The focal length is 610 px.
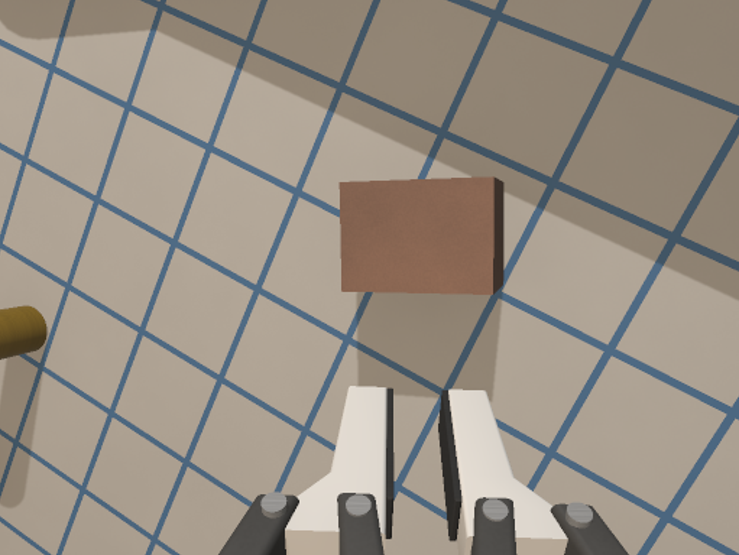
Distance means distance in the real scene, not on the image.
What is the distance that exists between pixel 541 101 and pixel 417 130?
50 mm

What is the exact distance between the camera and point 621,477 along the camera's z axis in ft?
0.768

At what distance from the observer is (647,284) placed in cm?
22.5

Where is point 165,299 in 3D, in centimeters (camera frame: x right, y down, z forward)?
(-9.8, 1.1, 29.3)

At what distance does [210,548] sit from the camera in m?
0.298

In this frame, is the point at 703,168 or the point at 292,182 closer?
the point at 703,168

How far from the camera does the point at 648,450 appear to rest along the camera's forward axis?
230 mm

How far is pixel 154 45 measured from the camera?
0.282 m

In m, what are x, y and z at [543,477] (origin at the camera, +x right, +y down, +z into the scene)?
(0.071, 0.081, 0.244)

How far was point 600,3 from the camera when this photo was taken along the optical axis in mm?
221

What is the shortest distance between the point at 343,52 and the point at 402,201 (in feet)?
0.262

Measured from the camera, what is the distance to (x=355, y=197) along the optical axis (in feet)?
0.726

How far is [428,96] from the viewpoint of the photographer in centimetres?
24.4

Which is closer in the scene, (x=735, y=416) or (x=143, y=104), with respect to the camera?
(x=735, y=416)

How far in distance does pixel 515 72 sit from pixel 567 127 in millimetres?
29

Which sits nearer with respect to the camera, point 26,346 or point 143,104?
point 143,104

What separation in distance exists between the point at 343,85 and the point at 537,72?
7.9 centimetres

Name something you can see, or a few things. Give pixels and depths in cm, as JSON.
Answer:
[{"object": "block", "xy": [423, 236], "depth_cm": 21.5}]
